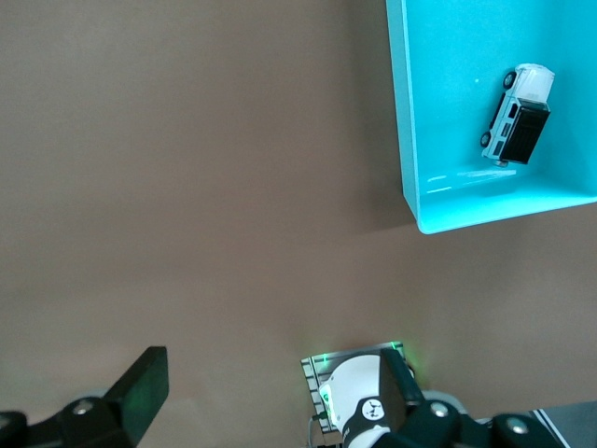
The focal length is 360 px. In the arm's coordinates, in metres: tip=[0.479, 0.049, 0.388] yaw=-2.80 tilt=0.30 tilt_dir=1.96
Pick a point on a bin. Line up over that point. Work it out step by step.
Bin: pixel (407, 140)
Going straight down, the gripper lands at: (285, 158)
Offset right in the picture: about 0.154 m
Offset up in the picture: about 0.036 m
Picture right, in the arm's axes = (cos(yaw), sin(yaw)) = (cos(-2.80), sin(-2.80)) = (-0.942, -0.335)
Picture up, in the arm's axes = (-sin(yaw), cos(yaw)) = (0.335, -0.942)
Move = offset right * picture right + offset up * picture up = 0.154 * (-0.942, -0.335) + 0.036 * (0.335, -0.942) = (-0.133, -0.086) m
New position = tip + move = (0.479, 0.049) + (-0.133, -0.086) = (0.346, -0.037) m
Length of the move = sqrt((-0.133)^2 + (-0.086)^2) = 0.158 m
Lined up already (within 0.02 m)? 0.158 >= 0.02, so no
